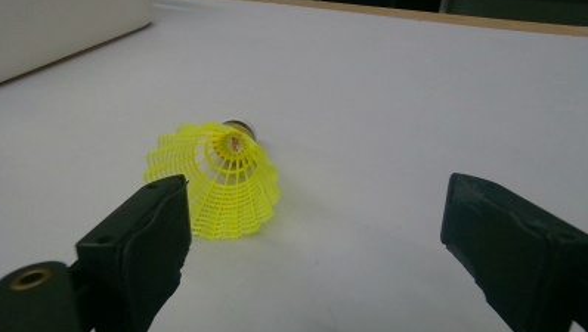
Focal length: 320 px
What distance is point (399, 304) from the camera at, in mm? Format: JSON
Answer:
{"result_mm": 137}
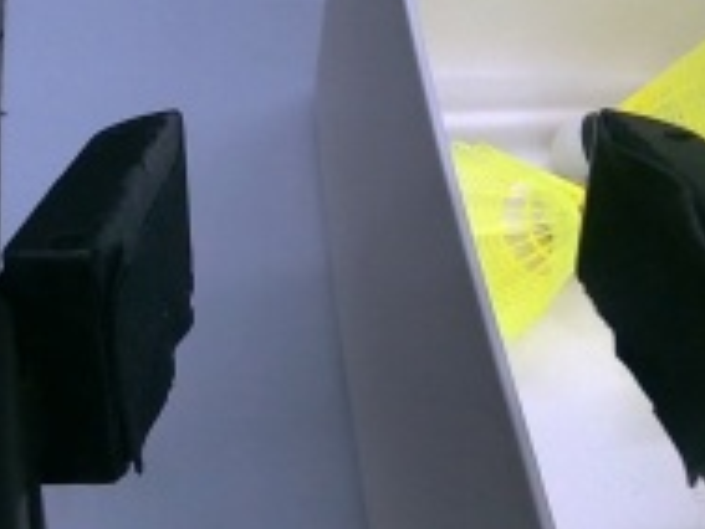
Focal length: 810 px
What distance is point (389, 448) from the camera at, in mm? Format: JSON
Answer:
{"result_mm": 210}
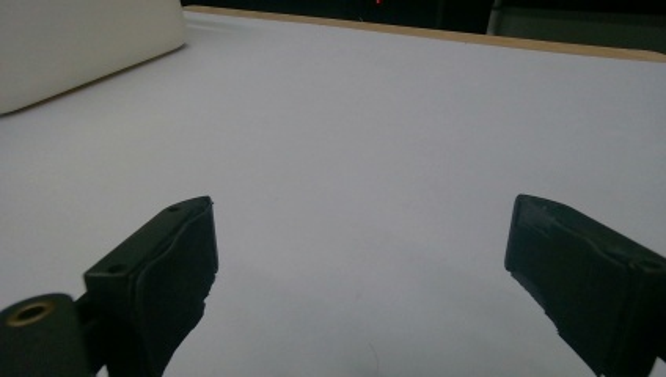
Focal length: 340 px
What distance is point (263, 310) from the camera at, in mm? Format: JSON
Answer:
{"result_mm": 153}
